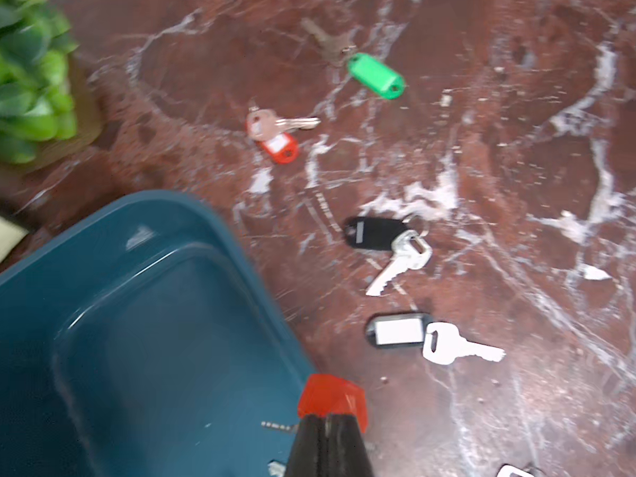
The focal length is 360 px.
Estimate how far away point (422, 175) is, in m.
0.270
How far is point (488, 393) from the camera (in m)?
0.236
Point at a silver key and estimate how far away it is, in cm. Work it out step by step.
Location: (410, 248)
Edges: (366, 293), (423, 240)
Span in pixels = √((423 − 366)² + (293 − 240)²) = 78 px
Real span ≈ 5.5 cm
Depth = focal length × real span ÷ span in pixels = 360 × 5.5 ÷ 78 = 25.4 cm
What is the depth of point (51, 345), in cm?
23.0
